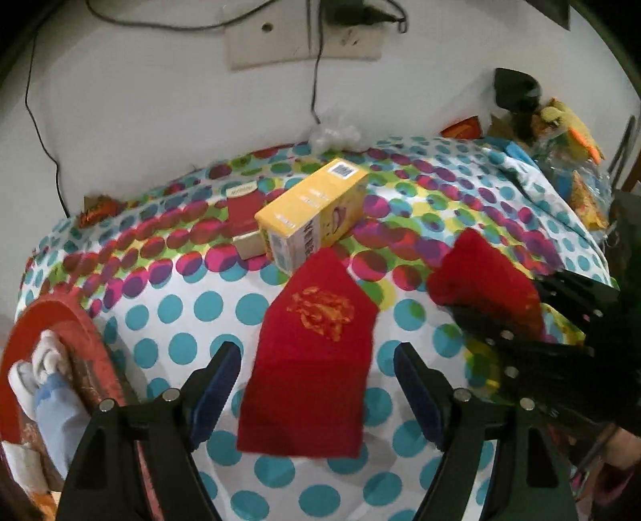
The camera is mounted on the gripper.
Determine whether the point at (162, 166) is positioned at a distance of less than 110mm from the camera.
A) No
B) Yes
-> A) No
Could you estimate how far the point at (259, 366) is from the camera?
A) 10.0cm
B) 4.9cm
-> A) 10.0cm
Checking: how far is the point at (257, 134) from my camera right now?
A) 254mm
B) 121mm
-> A) 254mm
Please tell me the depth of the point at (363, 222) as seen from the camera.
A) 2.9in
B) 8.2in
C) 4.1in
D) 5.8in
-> B) 8.2in
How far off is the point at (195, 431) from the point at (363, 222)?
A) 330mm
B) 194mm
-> B) 194mm
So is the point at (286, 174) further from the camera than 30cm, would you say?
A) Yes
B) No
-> B) No
